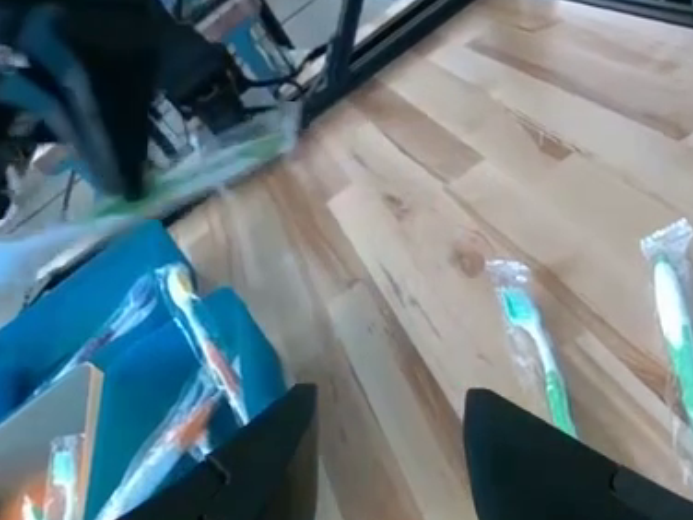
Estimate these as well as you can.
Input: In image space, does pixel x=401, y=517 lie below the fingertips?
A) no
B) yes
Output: B
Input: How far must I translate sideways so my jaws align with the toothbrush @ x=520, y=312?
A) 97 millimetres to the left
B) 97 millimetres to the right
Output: B
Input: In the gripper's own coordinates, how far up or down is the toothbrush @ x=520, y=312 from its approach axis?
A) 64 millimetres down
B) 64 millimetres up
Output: A
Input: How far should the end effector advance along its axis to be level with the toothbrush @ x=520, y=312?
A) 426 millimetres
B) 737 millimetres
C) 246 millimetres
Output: C
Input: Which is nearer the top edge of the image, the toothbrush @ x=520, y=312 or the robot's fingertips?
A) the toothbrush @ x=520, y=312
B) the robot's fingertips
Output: A
